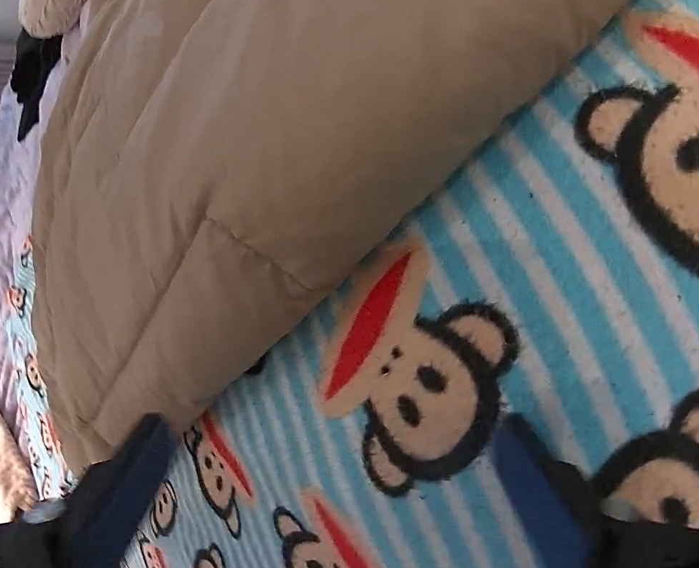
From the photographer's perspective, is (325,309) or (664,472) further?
(325,309)

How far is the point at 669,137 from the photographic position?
93mm

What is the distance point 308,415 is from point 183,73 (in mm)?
145

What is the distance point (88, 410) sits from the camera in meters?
0.24

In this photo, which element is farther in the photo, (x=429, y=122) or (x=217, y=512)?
(x=217, y=512)

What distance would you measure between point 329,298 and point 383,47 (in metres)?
0.10

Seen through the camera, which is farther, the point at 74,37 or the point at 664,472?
the point at 74,37

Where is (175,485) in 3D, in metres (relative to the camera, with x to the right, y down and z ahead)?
(-0.130, 0.151, 0.288)

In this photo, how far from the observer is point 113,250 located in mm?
172

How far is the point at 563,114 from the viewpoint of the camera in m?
0.11

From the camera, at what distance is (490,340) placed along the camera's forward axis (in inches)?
5.11

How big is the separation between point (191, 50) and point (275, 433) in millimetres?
167

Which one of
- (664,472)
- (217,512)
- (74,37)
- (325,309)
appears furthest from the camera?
(74,37)

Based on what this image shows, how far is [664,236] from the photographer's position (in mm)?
96

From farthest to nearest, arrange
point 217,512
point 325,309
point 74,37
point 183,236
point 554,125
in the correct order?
point 74,37
point 217,512
point 325,309
point 183,236
point 554,125

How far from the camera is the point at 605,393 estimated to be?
0.345 feet

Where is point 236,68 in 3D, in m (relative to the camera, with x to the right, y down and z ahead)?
(-0.033, -0.065, 0.117)

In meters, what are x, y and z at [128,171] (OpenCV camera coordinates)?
(-0.089, -0.046, 0.158)

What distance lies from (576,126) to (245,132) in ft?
0.32

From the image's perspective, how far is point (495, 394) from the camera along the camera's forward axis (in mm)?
127

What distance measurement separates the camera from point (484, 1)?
0.09m

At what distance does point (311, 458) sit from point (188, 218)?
0.11 meters

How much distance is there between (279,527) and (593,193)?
0.20m
